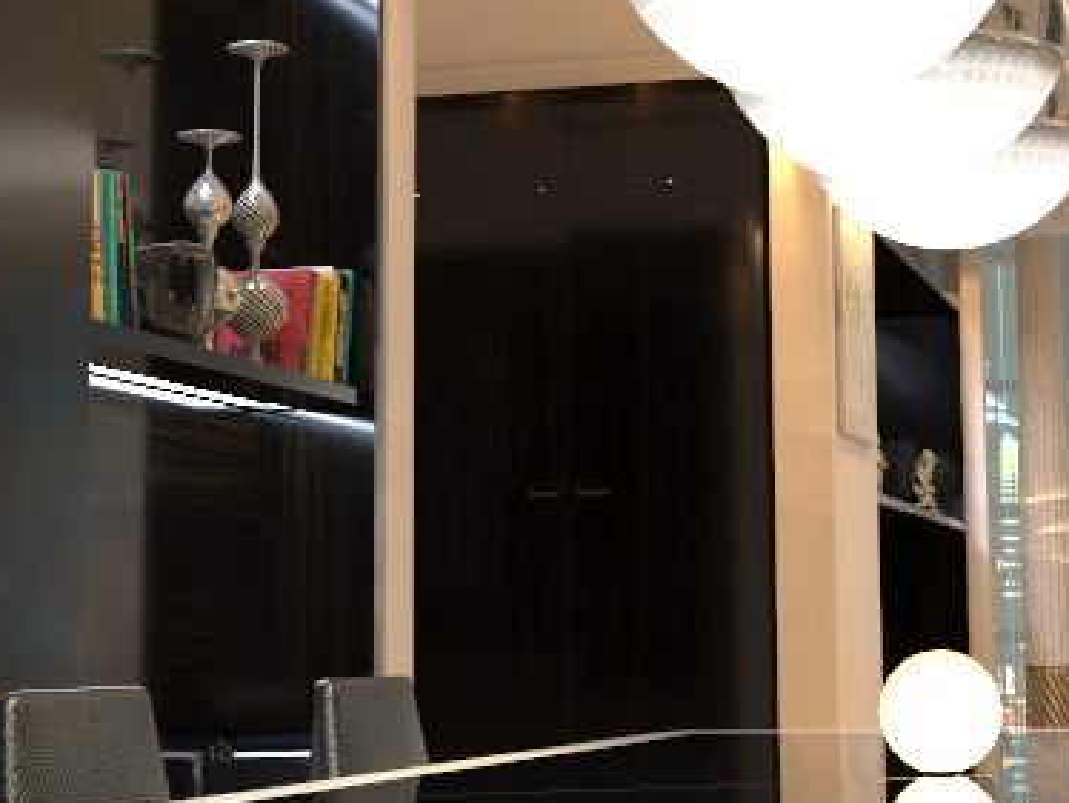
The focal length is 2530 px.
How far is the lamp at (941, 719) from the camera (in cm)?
262.1
